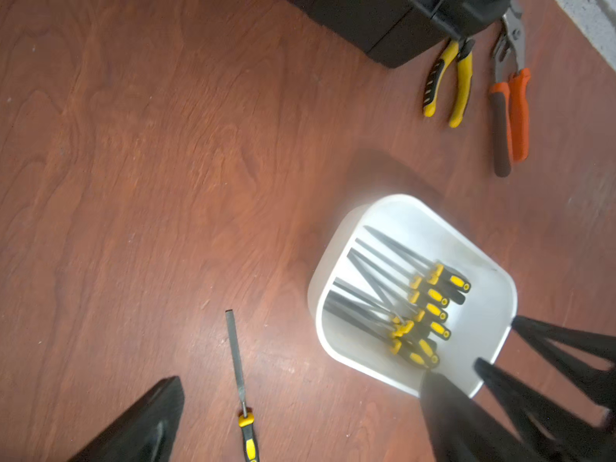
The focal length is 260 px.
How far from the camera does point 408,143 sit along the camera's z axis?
322mm

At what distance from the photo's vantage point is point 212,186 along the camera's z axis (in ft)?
0.844

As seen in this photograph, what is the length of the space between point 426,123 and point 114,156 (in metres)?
0.340

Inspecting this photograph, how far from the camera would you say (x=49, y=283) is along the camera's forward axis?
0.223 m

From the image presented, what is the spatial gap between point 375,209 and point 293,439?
0.283m

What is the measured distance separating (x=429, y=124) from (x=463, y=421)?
1.076ft

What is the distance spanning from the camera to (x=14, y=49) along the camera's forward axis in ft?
0.666

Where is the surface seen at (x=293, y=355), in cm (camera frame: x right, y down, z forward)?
(-1.8, 13.9, 30.3)

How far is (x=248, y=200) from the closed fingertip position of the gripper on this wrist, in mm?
203

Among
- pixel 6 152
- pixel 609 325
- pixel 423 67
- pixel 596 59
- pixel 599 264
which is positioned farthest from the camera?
pixel 609 325

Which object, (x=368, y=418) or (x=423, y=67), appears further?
(x=368, y=418)

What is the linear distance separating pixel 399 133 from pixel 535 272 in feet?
1.078

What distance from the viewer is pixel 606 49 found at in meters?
0.420

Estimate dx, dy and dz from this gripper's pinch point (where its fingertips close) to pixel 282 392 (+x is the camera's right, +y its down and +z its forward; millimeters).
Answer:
(-29, 127, 210)

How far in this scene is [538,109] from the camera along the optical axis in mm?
387

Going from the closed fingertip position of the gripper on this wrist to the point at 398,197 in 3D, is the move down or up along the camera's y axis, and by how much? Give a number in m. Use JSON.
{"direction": "up", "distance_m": 0.082}

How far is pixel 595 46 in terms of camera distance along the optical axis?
412 millimetres

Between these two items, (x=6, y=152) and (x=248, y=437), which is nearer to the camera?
(x=6, y=152)

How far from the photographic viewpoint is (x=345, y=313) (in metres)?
0.314

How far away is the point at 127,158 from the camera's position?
233mm

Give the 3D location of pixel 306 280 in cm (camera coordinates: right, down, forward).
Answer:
(-0.2, 5.4, 29.9)

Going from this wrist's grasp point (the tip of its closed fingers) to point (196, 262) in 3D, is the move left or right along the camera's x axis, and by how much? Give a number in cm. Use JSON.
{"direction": "left", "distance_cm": 11.1}

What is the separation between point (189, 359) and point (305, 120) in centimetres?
26.6

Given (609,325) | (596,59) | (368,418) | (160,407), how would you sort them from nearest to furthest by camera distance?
(160,407) → (368,418) → (596,59) → (609,325)

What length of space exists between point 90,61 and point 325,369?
1.225ft

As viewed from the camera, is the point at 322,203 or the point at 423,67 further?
the point at 423,67

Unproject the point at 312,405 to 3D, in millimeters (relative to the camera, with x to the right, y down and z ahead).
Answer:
(6, 204, 319)
